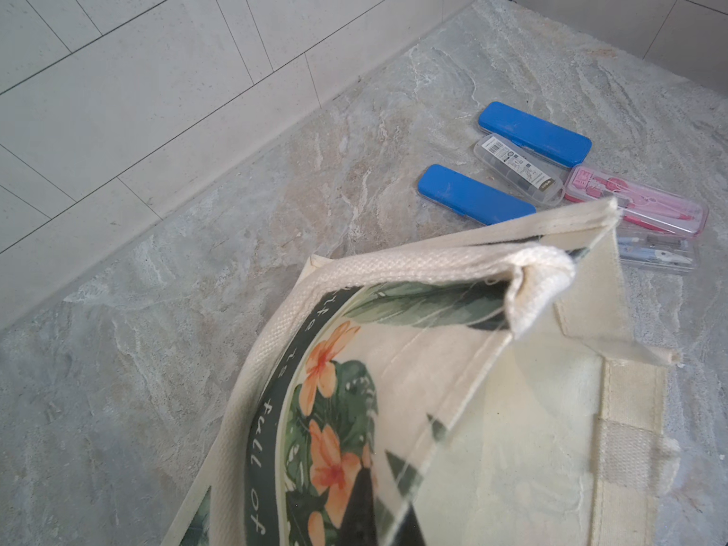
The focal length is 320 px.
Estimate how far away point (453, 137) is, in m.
0.490
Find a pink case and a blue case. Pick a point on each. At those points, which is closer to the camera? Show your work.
Pink case: pixel (656, 209), depth ≈ 39.6 cm
Blue case: pixel (559, 145), depth ≈ 44.9 cm
Comparison: 39.6 < 44.9
Closer: pink case
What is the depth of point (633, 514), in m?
0.223
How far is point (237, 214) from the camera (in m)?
0.478
